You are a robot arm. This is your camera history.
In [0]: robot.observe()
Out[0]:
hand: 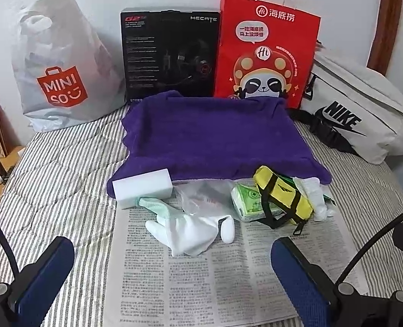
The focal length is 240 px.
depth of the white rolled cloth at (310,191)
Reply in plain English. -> Looking through the camera, the white rolled cloth at (310,191) is about 315 mm away.
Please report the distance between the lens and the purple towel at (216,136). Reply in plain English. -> From the look of it, the purple towel at (216,136) is 481 mm from the camera.
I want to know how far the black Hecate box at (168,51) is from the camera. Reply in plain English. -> From where the picture was taken, the black Hecate box at (168,51) is about 469 mm away.
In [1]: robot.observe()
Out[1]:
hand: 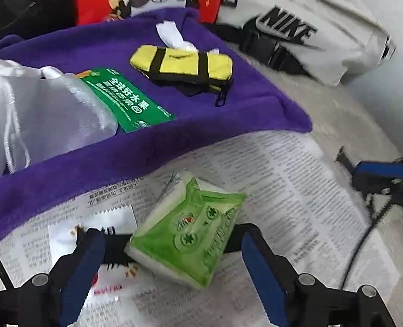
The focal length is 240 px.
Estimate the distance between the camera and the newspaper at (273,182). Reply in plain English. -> Measured from the camera, the newspaper at (273,182) is 212 mm away.
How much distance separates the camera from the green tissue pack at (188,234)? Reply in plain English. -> From the look of it, the green tissue pack at (188,234) is 130 mm from the camera.
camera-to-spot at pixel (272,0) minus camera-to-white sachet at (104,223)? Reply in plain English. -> Measured from the camera, the spot at pixel (272,0) sits behind the white sachet at (104,223) by 155 mm.
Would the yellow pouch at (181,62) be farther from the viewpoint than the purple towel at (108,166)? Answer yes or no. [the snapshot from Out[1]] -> yes
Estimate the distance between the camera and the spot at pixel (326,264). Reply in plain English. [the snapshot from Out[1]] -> The estimated depth of the spot at pixel (326,264) from the camera is 174 mm.
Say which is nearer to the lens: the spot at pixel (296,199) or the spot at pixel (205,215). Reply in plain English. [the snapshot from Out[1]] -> Weighing the spot at pixel (296,199) against the spot at pixel (205,215) for camera distance, the nearer is the spot at pixel (205,215).
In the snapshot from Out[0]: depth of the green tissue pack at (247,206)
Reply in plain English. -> From the lens, the green tissue pack at (247,206) is about 323 mm away.
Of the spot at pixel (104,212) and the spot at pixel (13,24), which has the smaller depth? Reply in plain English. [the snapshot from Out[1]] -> Of the spot at pixel (104,212) and the spot at pixel (13,24), the shallower in depth is the spot at pixel (104,212).
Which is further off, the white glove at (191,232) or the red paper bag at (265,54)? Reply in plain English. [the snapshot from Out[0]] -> As for the white glove at (191,232) and the red paper bag at (265,54), the farther away is the red paper bag.
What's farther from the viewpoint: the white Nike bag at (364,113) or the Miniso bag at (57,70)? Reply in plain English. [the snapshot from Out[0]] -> Comparing the Miniso bag at (57,70) and the white Nike bag at (364,113), the more distant object is the white Nike bag.
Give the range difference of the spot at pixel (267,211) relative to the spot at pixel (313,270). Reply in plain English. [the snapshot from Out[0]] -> From the viewpoint, the spot at pixel (267,211) is farther than the spot at pixel (313,270) by approximately 245 mm.
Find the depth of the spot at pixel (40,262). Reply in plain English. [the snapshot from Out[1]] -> Along the camera's viewing axis, the spot at pixel (40,262) is 121 mm out.
